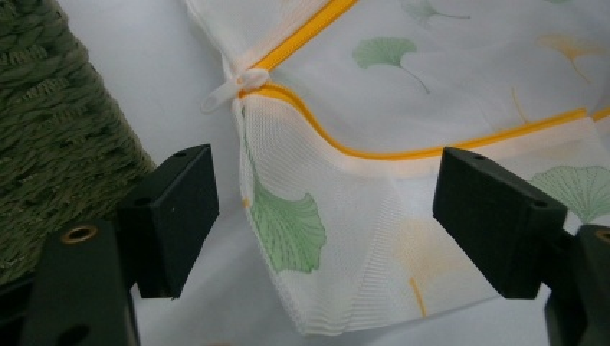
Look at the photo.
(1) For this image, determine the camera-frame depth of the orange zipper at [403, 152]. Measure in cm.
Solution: It's 18.1 centimetres away.
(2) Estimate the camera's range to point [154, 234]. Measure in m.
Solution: The depth is 0.070 metres.
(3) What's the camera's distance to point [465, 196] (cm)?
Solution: About 8.6 centimetres.
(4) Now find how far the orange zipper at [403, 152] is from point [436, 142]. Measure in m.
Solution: Roughly 0.024 metres.
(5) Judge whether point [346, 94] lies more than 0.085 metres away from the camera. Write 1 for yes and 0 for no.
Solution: 1
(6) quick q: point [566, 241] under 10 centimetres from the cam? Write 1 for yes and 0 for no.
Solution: 1
